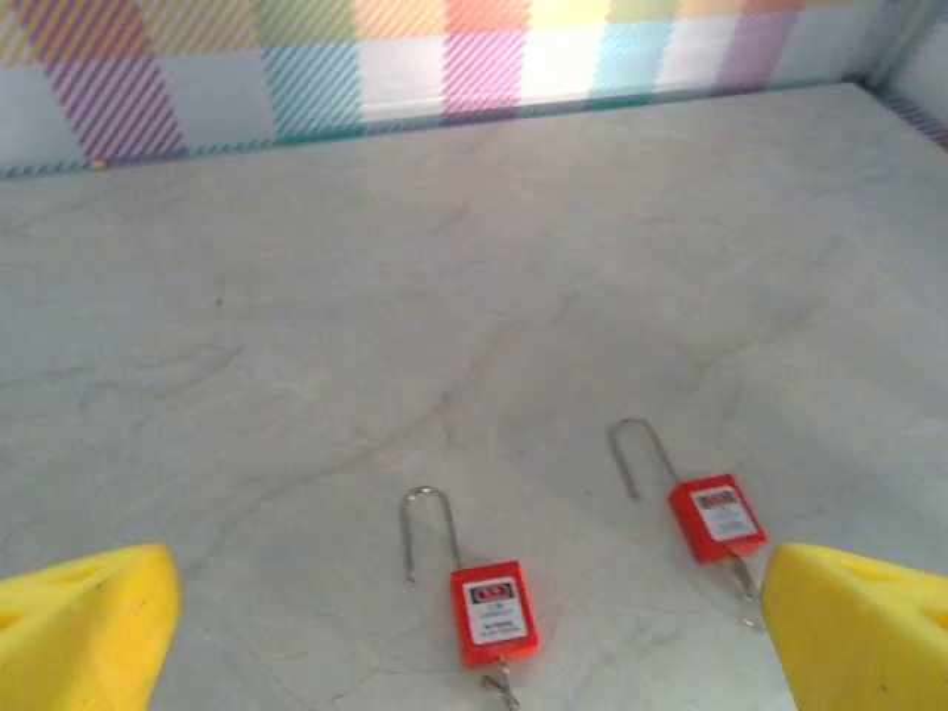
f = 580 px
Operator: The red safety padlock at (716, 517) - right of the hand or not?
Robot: yep
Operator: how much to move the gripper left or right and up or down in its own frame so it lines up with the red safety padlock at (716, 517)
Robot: right: 0.147 meters / down: 0.161 meters
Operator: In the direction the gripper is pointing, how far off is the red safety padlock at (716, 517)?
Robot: 0.196 meters
